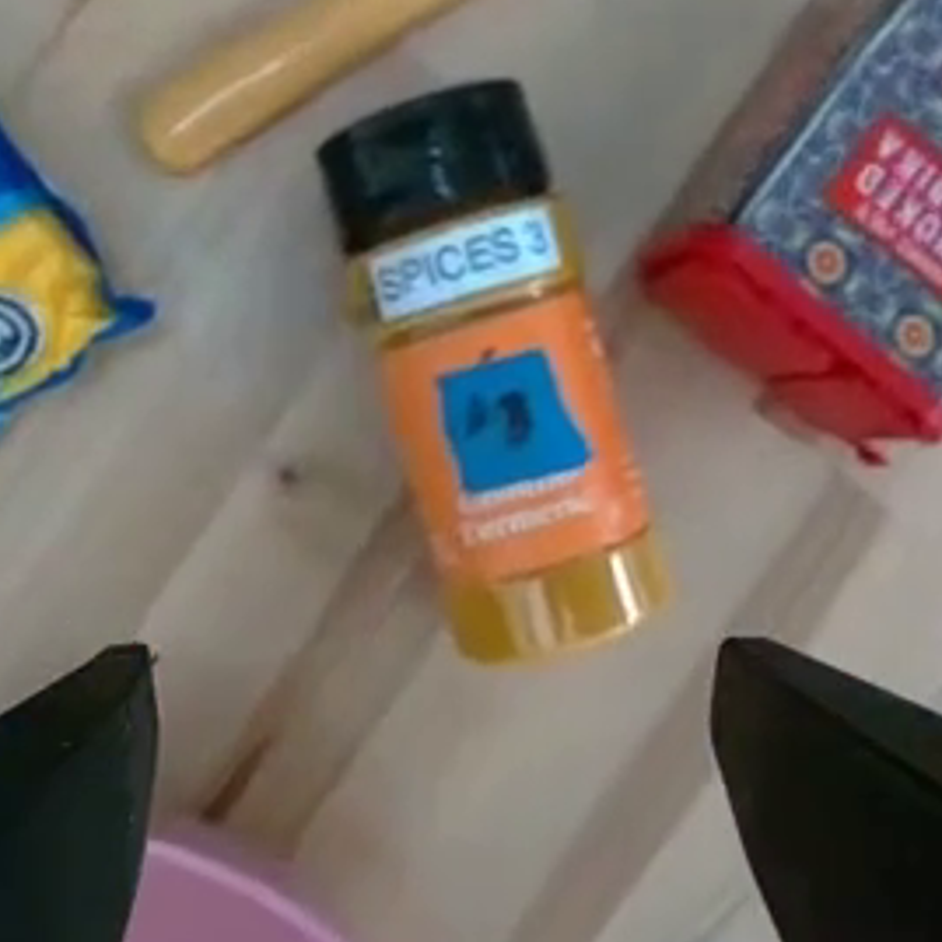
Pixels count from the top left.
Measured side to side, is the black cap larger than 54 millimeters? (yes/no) No
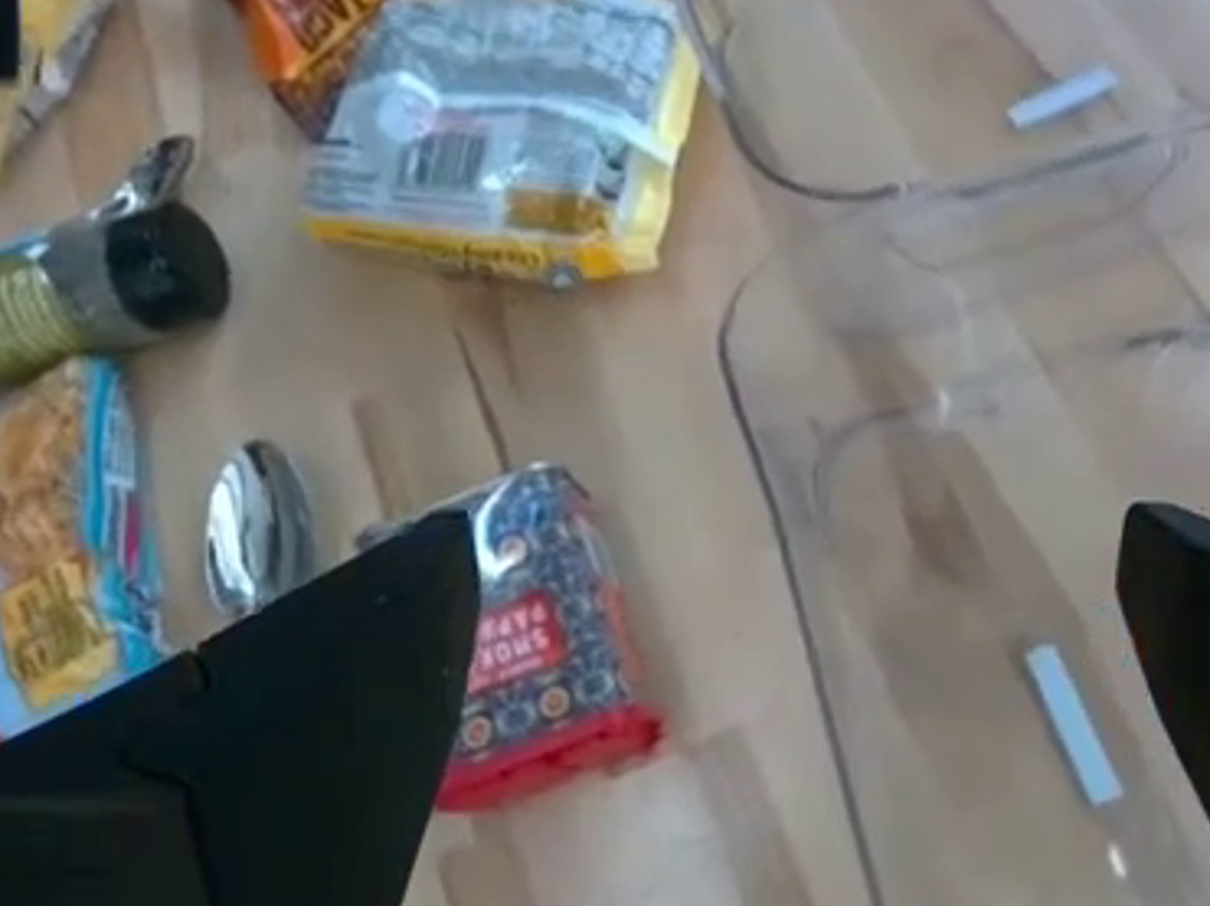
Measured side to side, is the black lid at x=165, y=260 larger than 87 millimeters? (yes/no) No
